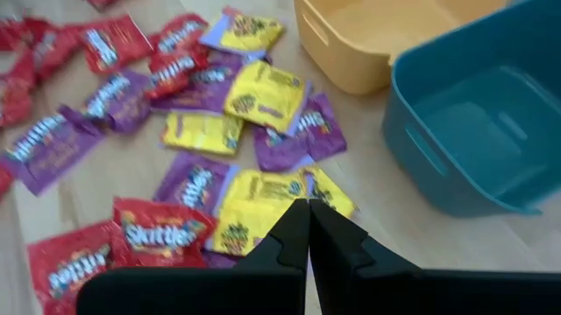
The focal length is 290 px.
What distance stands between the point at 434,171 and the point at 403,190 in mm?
54

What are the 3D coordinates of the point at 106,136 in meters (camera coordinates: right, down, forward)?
(-0.180, -0.023, 0.292)

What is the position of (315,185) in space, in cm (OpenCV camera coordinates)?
(3.0, 2.3, 25.0)

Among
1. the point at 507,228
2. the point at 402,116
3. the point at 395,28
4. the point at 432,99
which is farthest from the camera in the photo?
the point at 395,28

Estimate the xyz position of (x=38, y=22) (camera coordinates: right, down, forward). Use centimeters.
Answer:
(-30.1, -16.9, 34.9)

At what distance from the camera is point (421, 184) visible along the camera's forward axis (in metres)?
0.24

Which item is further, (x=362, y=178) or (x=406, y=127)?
(x=362, y=178)

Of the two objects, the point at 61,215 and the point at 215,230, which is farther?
the point at 61,215

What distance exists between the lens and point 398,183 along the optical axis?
0.26 metres

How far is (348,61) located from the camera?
0.812 ft

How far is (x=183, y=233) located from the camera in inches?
8.59

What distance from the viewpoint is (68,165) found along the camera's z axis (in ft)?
0.91

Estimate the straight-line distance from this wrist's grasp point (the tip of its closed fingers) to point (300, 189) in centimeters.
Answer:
13.6

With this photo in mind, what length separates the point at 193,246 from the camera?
0.22 m

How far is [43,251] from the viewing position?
233mm

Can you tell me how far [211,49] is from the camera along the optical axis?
0.33 m

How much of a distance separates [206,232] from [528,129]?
32.1cm

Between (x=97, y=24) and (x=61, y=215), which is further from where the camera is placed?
(x=97, y=24)

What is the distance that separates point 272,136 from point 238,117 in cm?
3.7

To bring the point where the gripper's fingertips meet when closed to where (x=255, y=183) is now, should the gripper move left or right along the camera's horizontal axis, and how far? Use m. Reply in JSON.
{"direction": "left", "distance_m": 0.033}

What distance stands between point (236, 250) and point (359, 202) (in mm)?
116

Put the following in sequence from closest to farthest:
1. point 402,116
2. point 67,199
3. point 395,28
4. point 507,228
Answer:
point 402,116
point 507,228
point 67,199
point 395,28

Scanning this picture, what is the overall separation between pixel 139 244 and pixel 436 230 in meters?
0.24

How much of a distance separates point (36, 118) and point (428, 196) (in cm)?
40.1

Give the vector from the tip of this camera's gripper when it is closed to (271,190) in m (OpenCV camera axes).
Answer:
(-0.019, 0.009, 0.137)

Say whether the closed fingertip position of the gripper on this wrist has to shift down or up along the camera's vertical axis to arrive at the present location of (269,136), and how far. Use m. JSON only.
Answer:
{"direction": "up", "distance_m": 0.040}

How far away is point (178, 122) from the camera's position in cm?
28.8
